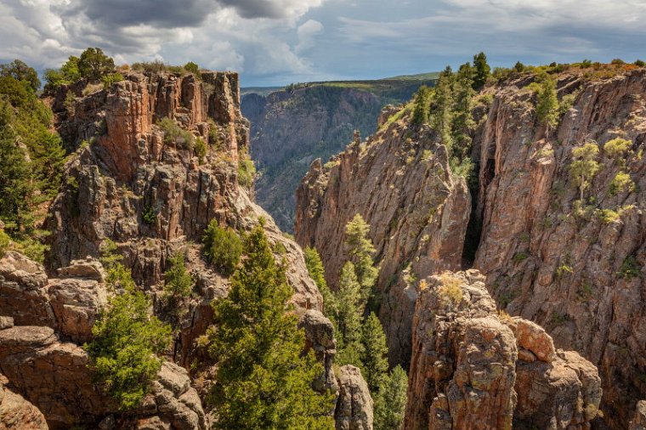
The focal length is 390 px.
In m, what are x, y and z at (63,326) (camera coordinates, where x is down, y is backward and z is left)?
(5.69, -19.89, 13.22)

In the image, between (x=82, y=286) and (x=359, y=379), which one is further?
(x=359, y=379)

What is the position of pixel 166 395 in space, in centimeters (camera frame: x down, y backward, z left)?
(985, -2131, 855)

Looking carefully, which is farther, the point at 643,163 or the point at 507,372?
the point at 643,163

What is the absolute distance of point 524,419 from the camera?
21.6 m

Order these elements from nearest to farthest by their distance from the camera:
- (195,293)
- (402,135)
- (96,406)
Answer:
(96,406), (195,293), (402,135)

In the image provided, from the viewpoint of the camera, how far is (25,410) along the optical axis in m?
17.6

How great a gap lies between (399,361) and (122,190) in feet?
132

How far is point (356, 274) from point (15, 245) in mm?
47402

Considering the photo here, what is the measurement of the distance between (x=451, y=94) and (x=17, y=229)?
71.0 meters

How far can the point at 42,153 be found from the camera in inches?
1447

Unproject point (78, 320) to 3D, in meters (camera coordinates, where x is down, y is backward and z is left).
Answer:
(5.40, -19.92, 12.46)

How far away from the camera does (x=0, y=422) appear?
16.2 metres

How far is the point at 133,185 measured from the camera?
36.9 m

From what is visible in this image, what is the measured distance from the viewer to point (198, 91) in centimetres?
4406

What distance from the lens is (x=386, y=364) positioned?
4528 centimetres

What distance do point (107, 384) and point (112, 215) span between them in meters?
19.9

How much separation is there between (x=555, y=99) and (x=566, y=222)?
62.2 ft

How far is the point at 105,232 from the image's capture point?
34938mm

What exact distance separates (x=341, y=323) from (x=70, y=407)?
34058 mm

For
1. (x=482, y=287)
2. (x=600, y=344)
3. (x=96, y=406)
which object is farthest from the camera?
(x=600, y=344)

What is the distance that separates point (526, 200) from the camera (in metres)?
51.9
